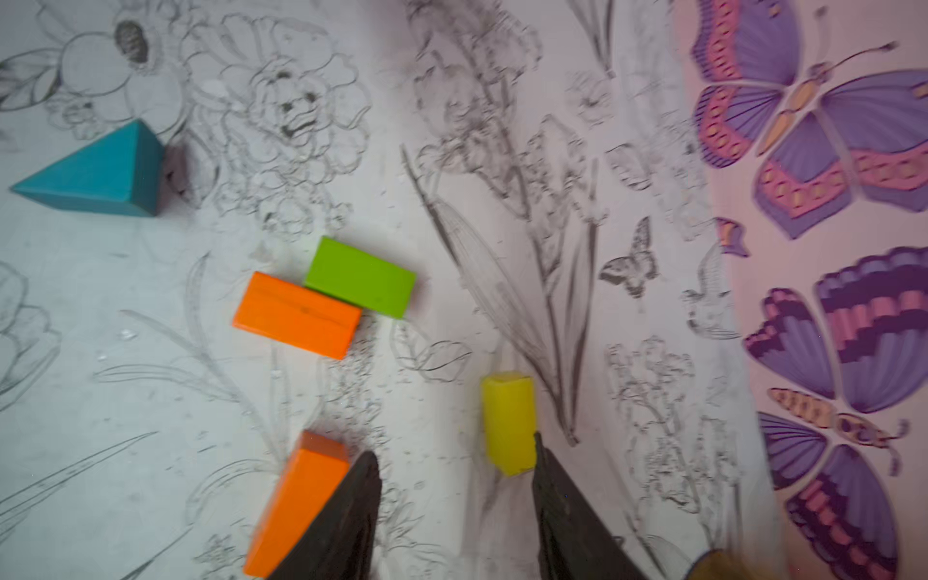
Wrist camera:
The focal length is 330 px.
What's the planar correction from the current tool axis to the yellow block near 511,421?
right 0.037 m, down 0.096 m
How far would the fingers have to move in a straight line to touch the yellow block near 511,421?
roughly 0.145 m
